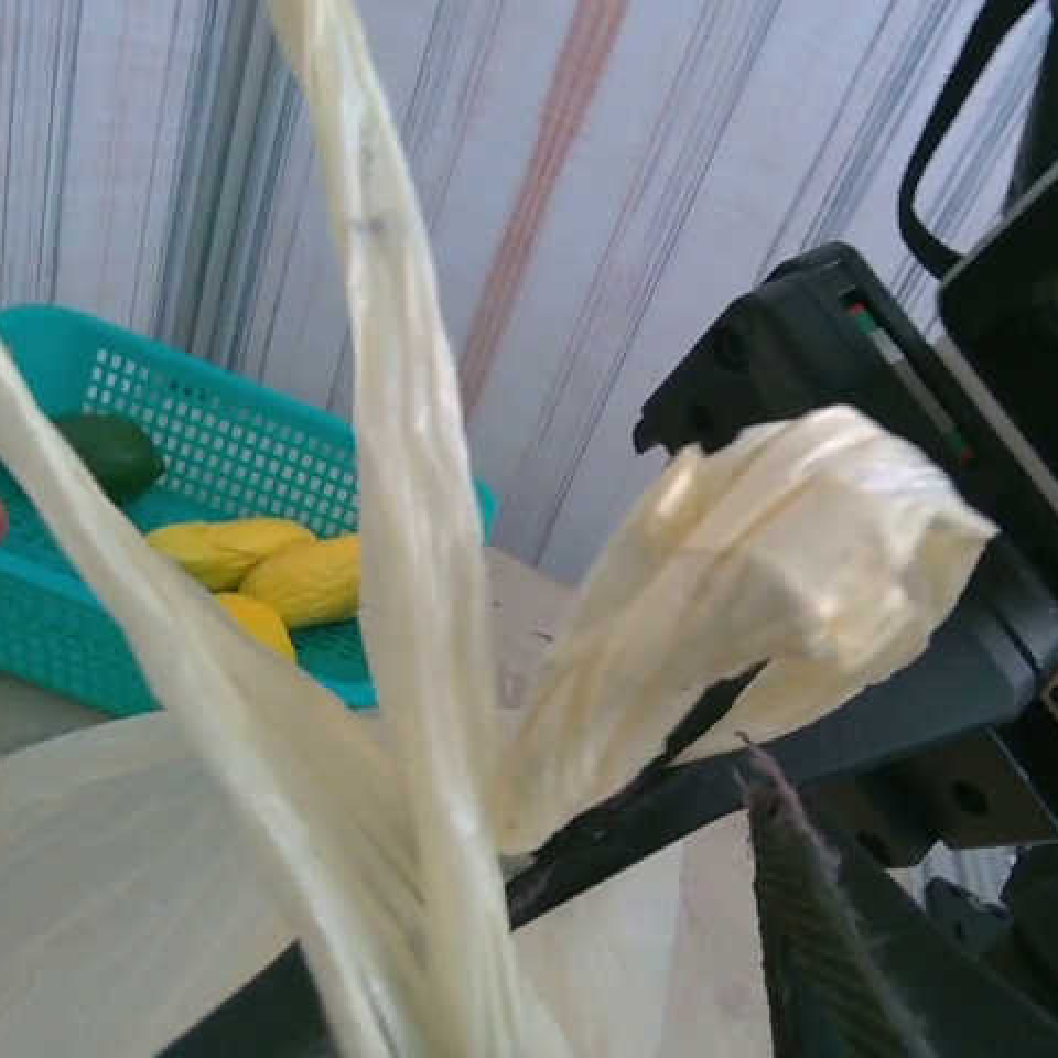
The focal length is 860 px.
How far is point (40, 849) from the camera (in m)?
0.386
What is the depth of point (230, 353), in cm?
80.5
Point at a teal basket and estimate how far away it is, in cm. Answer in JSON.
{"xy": [247, 450], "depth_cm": 61.6}
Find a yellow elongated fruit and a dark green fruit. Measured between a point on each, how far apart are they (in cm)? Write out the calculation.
Yellow elongated fruit: at (307, 583), depth ≈ 54.2 cm
Dark green fruit: at (111, 446), depth ≈ 56.4 cm
Gap in the image plane ≈ 16.4 cm
Depth gap = 56.4 − 54.2 = 2.2 cm
Straight-line distance = √(gap in the image plane² + depth gap²) = √(16.4² + 2.2²) = 16.5 cm
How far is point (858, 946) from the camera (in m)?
0.065
